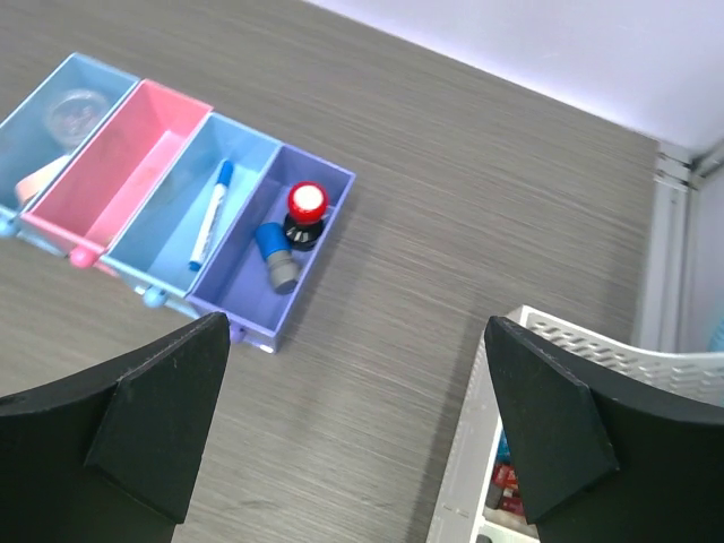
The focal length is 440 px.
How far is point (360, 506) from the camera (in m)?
0.369
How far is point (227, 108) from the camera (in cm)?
50.0
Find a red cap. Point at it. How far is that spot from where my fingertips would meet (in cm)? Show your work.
Where the fingertips would meet: pixel (355, 324), depth ≈ 14.9 cm
Red cap: pixel (308, 200), depth ≈ 38.0 cm
Forward = object depth - fingertip depth = 38.0 - 14.9 = 23.1 cm
Right of the fingertips ≈ -4.5 cm
Down from the fingertips ≈ -7.8 cm
Total distance = sqrt(forward^2 + right^2 + down^2) = sqrt(23.1^2 + (-4.5)^2 + (-7.8)^2) = 24.8 cm
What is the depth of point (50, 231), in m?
0.353
